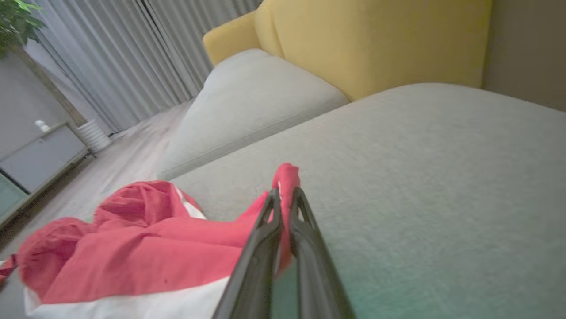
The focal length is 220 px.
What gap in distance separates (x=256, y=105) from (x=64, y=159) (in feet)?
8.528

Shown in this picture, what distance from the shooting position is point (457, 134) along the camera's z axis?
232mm

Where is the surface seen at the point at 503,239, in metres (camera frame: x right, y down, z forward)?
(0.146, 0.041, 0.139)

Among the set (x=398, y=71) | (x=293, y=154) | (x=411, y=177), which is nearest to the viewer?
(x=411, y=177)

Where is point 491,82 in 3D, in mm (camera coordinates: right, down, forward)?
(496, -227, 499)

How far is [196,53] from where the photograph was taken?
303.6 cm

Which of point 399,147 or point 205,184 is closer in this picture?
point 399,147

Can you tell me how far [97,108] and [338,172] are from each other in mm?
4174

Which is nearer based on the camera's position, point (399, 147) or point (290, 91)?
point (399, 147)

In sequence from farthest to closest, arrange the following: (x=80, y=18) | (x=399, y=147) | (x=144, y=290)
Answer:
1. (x=80, y=18)
2. (x=399, y=147)
3. (x=144, y=290)

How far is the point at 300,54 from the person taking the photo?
3.139 ft

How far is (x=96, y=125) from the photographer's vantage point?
8.749 feet

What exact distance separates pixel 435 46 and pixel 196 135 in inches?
23.56

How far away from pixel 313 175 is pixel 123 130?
4.084 meters

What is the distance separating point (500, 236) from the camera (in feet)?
0.460

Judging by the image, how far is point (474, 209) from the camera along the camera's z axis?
160 mm

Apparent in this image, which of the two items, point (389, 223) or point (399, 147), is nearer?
point (389, 223)

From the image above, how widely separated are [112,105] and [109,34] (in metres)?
0.941

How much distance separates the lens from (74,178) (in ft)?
7.262

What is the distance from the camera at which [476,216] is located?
0.510 ft

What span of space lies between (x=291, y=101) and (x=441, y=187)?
0.447 metres

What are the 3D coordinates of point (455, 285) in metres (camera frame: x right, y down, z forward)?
(0.104, 0.066, 0.128)

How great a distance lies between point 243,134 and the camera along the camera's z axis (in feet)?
1.778
